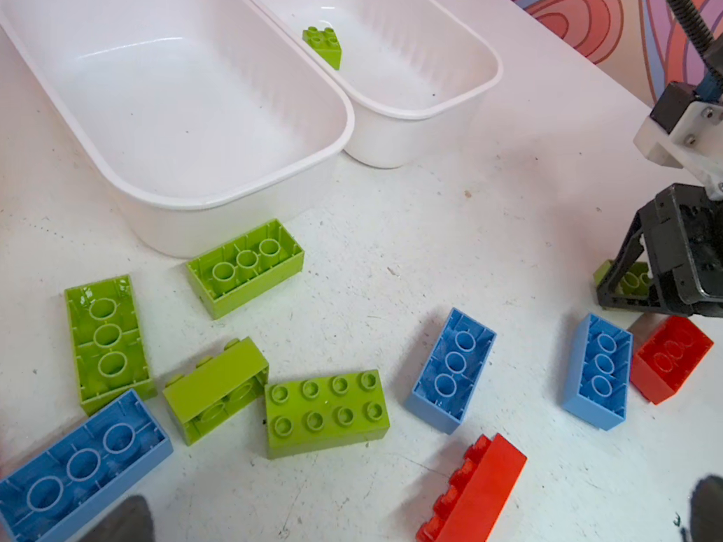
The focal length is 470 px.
Measured from the camera, the point at column 696, row 498 is 78 mm away.
Seen from the camera, the point at column 293, row 365 lies at a depth of 284 mm.
Between the point at column 696, row 498 and the point at column 293, row 365, the distance is 228 mm.
Measured in 3D, the distance from the point at column 68, row 172 to the point at column 138, row 297 is 112 mm.
The point at column 579, row 182 has a depth from the camera of 432 mm.
The estimated depth of the point at column 138, row 297 from the camera is 292 mm.
Measured in 3D, the distance from the point at column 579, row 182 to the point at column 514, row 517 is 295 mm.
